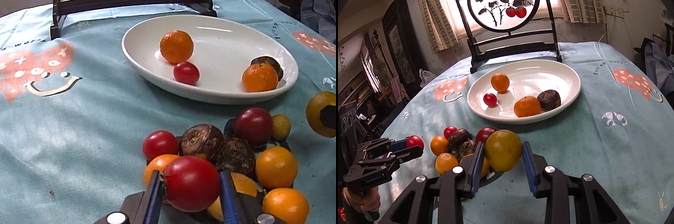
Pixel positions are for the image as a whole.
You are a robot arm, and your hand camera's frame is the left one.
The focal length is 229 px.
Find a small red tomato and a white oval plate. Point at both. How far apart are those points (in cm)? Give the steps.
Small red tomato: at (186, 73), depth ≈ 26.0 cm
White oval plate: at (220, 29), depth ≈ 40.8 cm
Gap in the image plane ≈ 13.0 cm
Depth gap = 40.8 - 26.0 = 14.8 cm
Distance = sqrt(gap in the image plane^2 + depth gap^2) = sqrt(13.0^2 + 14.8^2) = 19.7 cm
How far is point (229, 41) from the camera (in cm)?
40.0
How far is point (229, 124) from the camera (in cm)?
23.2
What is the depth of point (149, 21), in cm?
35.9
